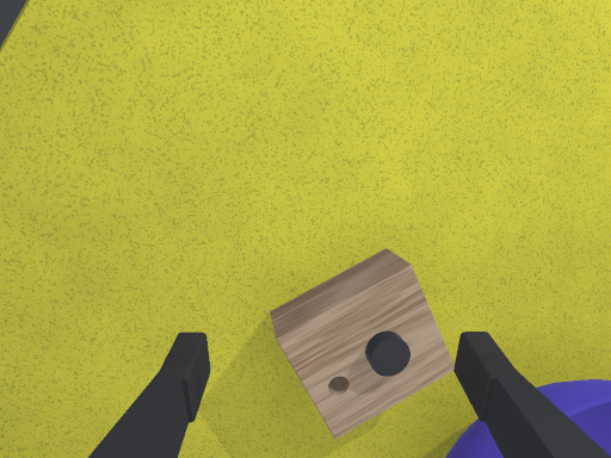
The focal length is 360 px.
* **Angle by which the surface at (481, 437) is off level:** 61°
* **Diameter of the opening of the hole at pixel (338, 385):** 10 mm
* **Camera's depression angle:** 74°
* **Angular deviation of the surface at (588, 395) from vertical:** 17°
